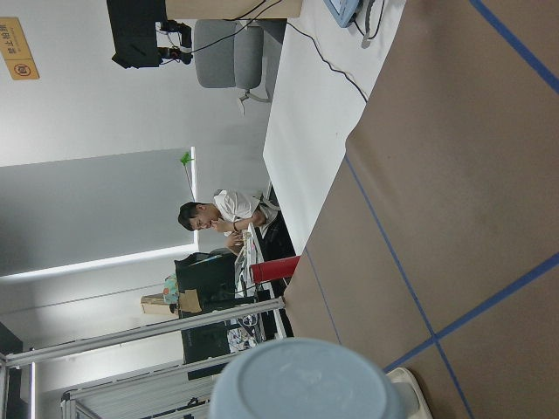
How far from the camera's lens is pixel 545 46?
40.3 centimetres

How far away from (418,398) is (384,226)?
307 mm

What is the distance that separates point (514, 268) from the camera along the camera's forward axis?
48.2 centimetres

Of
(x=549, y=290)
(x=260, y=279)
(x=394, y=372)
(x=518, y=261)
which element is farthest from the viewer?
(x=260, y=279)

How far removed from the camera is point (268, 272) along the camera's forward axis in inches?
53.56

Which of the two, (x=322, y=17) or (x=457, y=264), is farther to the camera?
(x=322, y=17)

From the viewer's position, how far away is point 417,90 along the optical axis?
600 millimetres

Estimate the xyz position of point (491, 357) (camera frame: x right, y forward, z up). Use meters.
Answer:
(0.284, 0.539, -0.201)

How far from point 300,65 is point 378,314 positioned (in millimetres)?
831

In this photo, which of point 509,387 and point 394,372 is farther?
point 394,372

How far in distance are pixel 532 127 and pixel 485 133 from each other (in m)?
0.064

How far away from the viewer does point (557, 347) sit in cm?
44.1

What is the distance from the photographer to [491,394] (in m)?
0.548

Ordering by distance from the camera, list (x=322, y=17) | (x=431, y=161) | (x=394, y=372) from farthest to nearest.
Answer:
(x=322, y=17)
(x=394, y=372)
(x=431, y=161)

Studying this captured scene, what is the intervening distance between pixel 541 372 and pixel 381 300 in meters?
0.351

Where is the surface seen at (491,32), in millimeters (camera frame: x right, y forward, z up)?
(243, 462, 202)

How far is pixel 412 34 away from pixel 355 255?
46.1 centimetres

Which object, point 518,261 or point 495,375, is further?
point 495,375

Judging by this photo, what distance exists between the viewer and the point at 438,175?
0.585 meters

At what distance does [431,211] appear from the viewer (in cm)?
61.2

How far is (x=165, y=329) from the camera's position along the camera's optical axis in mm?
1346

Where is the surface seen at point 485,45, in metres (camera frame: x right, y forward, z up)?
(0.241, 0.472, 0.191)

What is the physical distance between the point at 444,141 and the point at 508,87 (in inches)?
4.82
